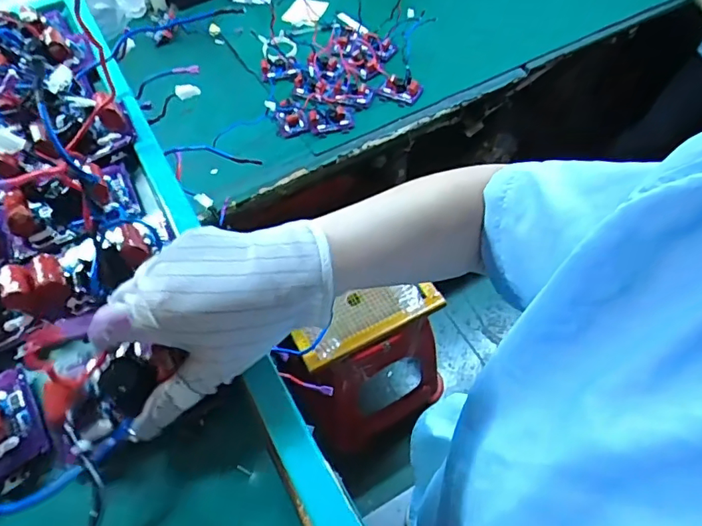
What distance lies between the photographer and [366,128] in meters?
1.166

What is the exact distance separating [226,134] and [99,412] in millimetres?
912

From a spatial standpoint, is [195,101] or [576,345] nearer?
[576,345]

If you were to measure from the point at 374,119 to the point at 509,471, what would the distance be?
3.309 feet

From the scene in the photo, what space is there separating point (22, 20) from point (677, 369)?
0.615 meters

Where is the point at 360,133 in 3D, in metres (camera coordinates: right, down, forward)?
(0.021, -0.294, 1.159)

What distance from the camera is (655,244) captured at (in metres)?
0.249

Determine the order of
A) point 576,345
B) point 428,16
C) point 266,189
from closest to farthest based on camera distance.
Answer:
point 576,345 → point 266,189 → point 428,16

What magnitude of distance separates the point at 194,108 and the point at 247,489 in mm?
980

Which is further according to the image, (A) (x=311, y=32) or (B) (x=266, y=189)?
(A) (x=311, y=32)

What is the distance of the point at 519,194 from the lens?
35.9 cm

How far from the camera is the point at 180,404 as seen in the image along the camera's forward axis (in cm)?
29.5

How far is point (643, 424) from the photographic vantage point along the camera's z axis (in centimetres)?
23.1

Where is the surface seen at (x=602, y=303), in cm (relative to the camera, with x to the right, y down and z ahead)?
(13.2, 2.1, 26.9)

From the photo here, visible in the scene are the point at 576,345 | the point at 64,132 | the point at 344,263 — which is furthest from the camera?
the point at 64,132

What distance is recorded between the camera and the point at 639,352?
24.9cm

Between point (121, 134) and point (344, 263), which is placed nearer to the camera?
point (344, 263)

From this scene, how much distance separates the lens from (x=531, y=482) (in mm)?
265

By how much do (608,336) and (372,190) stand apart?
108.4cm

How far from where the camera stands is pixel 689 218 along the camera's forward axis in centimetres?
24.0

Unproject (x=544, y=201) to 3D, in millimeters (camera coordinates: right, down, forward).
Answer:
(129, -41, 341)

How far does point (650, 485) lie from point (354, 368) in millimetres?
956

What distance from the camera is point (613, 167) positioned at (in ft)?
1.046
